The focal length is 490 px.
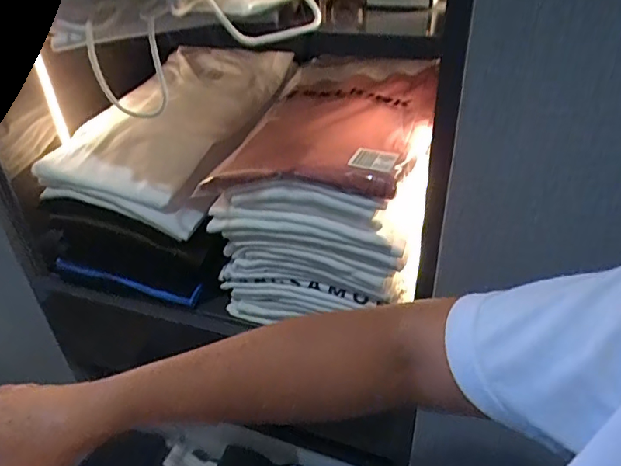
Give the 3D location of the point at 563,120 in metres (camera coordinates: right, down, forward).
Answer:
(0.174, -0.077, 0.339)

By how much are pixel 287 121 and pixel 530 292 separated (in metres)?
0.353

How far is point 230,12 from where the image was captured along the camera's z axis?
14.24 inches

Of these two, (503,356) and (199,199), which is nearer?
(503,356)

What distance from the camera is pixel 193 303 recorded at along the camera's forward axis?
626 mm

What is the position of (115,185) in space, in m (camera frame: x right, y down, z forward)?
(-0.226, -0.055, 0.571)

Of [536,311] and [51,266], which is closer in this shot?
[536,311]

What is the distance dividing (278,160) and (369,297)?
176 mm

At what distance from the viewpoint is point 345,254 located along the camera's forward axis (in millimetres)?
499

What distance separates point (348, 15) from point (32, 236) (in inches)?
21.50

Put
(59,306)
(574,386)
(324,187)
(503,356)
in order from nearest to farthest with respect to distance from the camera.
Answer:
1. (574,386)
2. (503,356)
3. (324,187)
4. (59,306)

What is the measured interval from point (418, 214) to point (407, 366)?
0.291m

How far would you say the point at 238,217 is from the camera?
0.538 metres

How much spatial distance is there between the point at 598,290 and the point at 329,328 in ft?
0.509

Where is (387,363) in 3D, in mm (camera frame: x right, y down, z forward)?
(51, 85, 323)

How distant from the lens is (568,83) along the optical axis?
29.3 centimetres

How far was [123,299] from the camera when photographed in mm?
666

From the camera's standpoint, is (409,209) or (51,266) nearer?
(409,209)

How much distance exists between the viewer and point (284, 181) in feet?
1.574

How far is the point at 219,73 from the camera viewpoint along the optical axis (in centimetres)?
74.9

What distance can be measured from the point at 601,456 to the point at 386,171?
28.2cm

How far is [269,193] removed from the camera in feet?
1.639

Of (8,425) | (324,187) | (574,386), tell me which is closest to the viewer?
(574,386)
